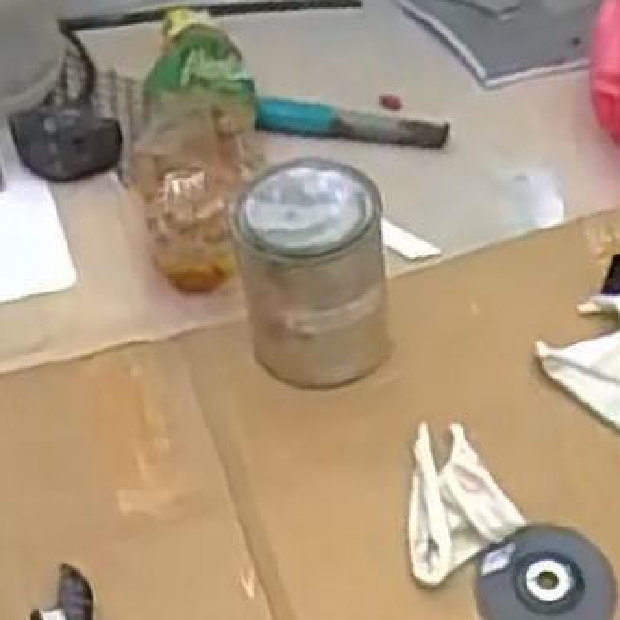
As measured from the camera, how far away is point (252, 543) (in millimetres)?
890

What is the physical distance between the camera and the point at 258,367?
0.97 meters

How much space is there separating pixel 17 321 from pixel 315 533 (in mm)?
306

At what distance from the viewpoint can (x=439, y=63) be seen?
1.31 meters

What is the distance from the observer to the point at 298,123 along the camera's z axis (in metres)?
1.18

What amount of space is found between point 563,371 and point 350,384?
15.6 cm

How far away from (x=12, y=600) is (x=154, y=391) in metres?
0.20

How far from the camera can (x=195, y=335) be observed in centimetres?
102.3

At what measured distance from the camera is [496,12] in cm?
132.5

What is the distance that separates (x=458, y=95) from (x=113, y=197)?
1.152 ft

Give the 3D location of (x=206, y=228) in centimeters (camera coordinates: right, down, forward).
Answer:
(-7.7, -6.0, 101.6)

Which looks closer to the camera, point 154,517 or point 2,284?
point 154,517

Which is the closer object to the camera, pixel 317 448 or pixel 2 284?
pixel 317 448

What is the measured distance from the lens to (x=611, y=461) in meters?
0.91

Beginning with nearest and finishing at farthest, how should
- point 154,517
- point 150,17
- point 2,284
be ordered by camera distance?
1. point 154,517
2. point 2,284
3. point 150,17

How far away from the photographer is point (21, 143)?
43.50 inches

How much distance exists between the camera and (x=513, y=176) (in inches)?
45.05

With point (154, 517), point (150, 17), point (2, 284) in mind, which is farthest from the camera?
point (150, 17)

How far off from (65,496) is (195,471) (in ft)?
0.29

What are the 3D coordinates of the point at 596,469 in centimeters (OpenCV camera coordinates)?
(20.2, 11.1, 89.8)

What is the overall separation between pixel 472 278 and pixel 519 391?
11.0 cm

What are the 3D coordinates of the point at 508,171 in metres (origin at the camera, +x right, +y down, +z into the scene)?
(0.174, -0.121, 1.148)

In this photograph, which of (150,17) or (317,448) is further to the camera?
(150,17)
